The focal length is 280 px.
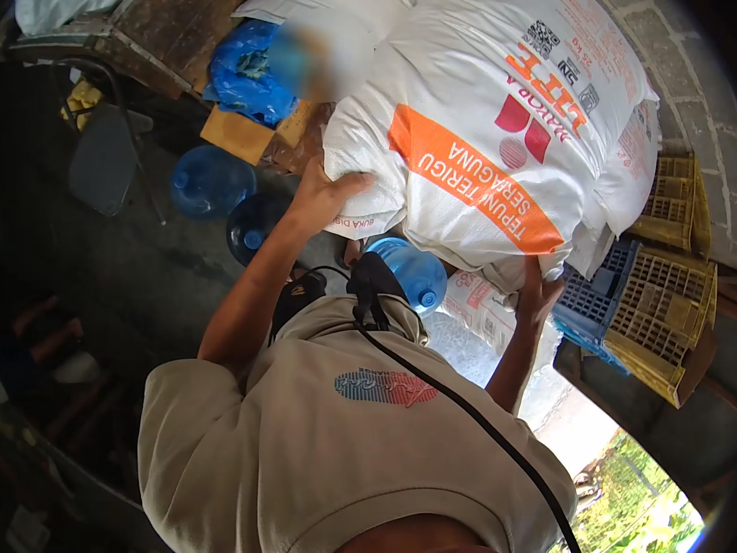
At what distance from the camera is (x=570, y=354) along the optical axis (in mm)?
1502

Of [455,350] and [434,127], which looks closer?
[434,127]

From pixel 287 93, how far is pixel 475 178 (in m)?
0.617

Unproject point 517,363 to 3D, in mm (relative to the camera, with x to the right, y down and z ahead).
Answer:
(221, 125, 359)

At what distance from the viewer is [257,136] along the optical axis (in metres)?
0.743

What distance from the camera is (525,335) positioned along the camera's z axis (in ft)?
1.163

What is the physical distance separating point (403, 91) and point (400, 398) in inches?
11.26

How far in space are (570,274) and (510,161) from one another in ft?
3.274

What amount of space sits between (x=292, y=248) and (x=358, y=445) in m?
0.213

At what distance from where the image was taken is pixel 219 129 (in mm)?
720

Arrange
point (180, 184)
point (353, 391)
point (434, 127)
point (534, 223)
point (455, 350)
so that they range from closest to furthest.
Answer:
1. point (353, 391)
2. point (434, 127)
3. point (534, 223)
4. point (180, 184)
5. point (455, 350)

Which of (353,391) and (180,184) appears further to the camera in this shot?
(180,184)

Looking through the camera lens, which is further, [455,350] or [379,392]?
[455,350]

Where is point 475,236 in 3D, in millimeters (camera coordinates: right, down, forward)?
(139, -52, 346)

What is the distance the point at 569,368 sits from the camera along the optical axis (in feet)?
4.764

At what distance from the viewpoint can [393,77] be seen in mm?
238

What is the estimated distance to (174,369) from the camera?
0.232 m

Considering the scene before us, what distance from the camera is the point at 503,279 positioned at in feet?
1.228

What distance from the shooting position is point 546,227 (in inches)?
12.47

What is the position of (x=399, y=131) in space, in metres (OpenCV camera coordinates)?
(0.034, -0.147, 0.260)

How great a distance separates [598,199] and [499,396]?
57.8cm

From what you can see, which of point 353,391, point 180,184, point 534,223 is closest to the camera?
point 353,391

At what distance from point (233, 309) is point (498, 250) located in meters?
0.339
